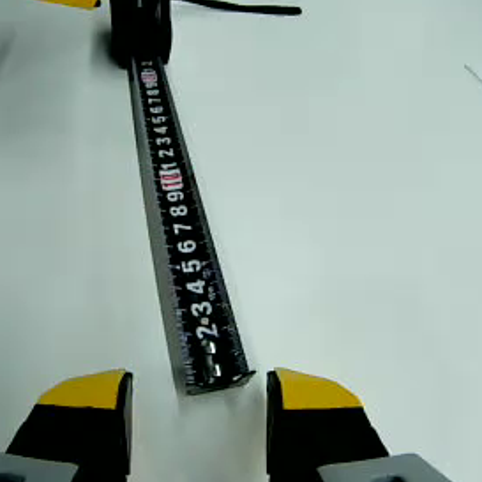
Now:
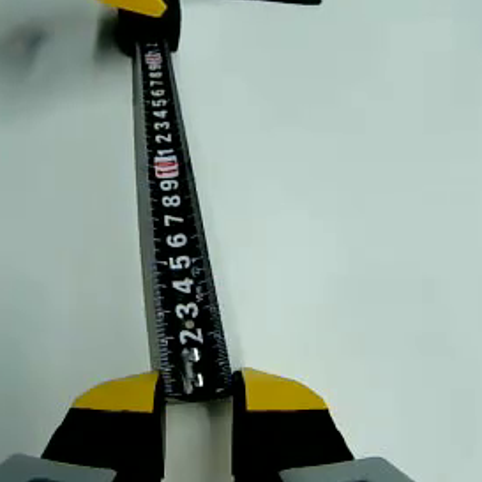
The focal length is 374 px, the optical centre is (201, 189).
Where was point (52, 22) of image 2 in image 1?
[45, 36]
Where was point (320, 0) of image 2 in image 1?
[300, 11]
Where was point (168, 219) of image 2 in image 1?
[177, 228]
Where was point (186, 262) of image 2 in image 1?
[197, 265]
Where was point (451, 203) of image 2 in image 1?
[431, 199]
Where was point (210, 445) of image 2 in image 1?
[228, 434]
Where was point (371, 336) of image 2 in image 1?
[366, 320]
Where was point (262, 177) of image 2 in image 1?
[257, 180]
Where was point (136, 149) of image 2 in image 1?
[140, 162]
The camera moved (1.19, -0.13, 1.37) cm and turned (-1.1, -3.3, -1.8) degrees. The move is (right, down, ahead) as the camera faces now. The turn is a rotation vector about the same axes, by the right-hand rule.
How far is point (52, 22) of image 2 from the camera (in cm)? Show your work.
Same point in image 1: (45, 36)
Lens distortion: too large to triangulate
Depth ~ 31.0 cm
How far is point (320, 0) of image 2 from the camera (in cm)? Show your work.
Same point in image 1: (300, 11)
Lens distortion: too large to triangulate
Depth ~ 32.4 cm
